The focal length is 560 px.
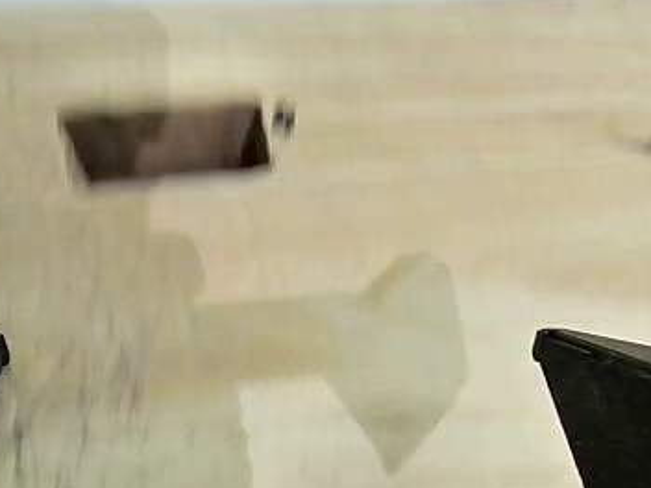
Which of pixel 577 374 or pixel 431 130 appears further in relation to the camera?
pixel 431 130

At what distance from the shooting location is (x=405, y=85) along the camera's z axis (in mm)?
122

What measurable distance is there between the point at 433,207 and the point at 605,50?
0.058m

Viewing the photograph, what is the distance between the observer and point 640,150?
0.460ft

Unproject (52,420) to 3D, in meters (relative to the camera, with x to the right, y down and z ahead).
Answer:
(-0.046, 0.030, 0.088)

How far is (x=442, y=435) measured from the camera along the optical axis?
112mm

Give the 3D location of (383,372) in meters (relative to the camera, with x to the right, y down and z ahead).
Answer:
(0.011, 0.025, 0.110)

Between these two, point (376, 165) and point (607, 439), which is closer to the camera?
point (607, 439)

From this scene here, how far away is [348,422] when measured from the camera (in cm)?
10.6

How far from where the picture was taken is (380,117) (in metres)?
0.119

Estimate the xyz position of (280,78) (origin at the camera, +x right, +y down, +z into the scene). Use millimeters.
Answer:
(-9, -32, 113)

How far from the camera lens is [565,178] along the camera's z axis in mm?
132

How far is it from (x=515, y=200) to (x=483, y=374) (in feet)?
0.123

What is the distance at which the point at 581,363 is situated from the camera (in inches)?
3.51

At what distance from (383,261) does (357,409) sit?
0.030 metres

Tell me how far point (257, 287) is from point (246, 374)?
16 mm

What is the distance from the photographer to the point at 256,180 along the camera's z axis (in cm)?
10.8

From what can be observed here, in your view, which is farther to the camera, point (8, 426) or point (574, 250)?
point (574, 250)

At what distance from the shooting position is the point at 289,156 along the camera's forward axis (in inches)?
4.36

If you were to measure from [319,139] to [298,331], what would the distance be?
0.038 m

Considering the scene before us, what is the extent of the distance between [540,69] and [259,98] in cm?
6.4
